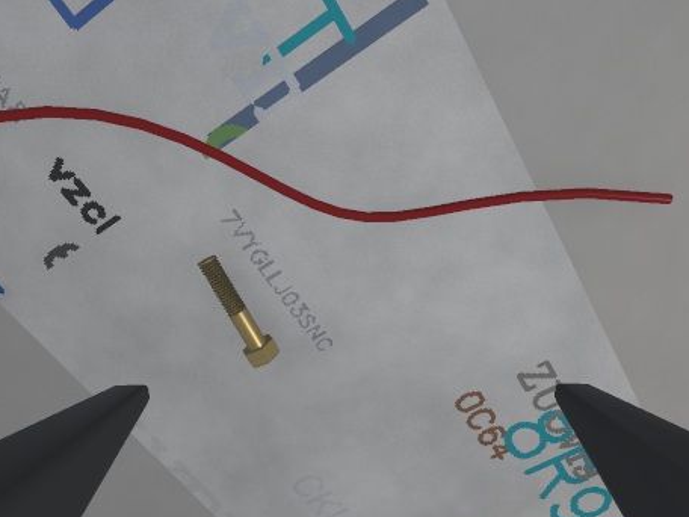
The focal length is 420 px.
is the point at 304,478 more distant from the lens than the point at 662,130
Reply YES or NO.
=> YES
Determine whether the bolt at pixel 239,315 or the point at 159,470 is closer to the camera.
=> The bolt at pixel 239,315
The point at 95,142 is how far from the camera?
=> 0.157 metres
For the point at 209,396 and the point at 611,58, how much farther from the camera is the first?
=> 0.050 metres
